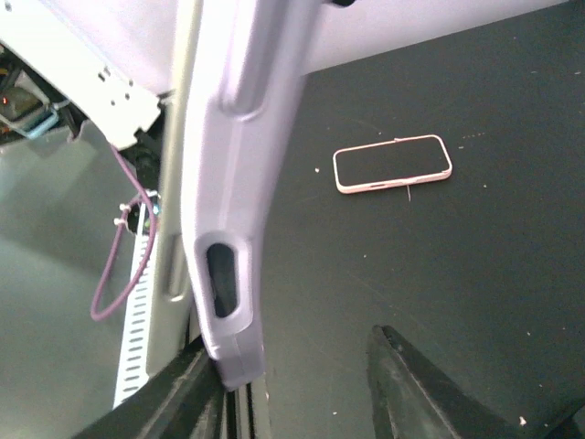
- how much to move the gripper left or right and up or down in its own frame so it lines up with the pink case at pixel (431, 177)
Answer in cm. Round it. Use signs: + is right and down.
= 18, 8
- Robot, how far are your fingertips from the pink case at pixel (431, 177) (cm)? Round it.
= 42
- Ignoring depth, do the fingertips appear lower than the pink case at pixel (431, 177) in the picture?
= yes
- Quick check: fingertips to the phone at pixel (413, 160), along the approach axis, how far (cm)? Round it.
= 40
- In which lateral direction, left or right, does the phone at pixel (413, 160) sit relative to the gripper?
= right
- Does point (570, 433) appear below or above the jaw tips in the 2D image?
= below
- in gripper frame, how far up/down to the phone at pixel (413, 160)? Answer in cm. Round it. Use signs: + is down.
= 7
